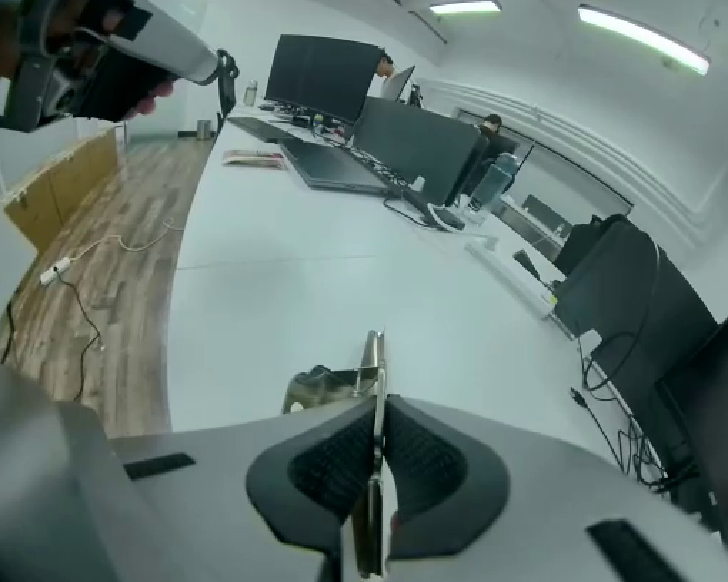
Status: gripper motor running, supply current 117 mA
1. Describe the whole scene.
A gripper holds a thin metallic object over a long white desk in a bright office. Computer equipment, dark panels and loose cables are spread along the desk, and people are sitting further back. The floor has a wood-plank look and the walls are white.
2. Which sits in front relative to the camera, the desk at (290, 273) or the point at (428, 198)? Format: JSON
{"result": "desk at (290, 273)"}
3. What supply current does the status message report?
The reported supply current is 117 mA.
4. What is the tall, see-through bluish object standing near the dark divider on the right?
A water bottle
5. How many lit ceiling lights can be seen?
Two
